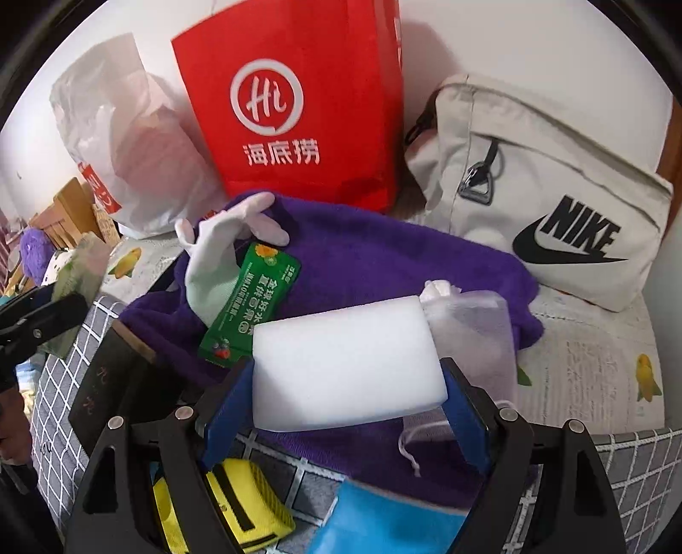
Q: What's the distance from my viewpoint to the spot at x=426, y=141? (in mm)
A: 235
Q: camera to the beige pouch at x=554, y=191 distance pls
(in mm)
A: 161
Q: Camera distance of the spot at x=316, y=439? (in mm)
A: 147
Q: So is the spot at x=369, y=363 further from the camera than 150 millimetres, would you say?
A: No.
Q: Estimate how far from the lens the spot at x=291, y=98 is. (in mm)
A: 192
Q: Camera distance of the spot at x=167, y=105? (in mm)
A: 265
Q: What's the depth to the spot at x=335, y=361? (in mm)
A: 106
Q: What's the z-distance of the spot at x=306, y=417 from the camera? (in mm)
A: 96
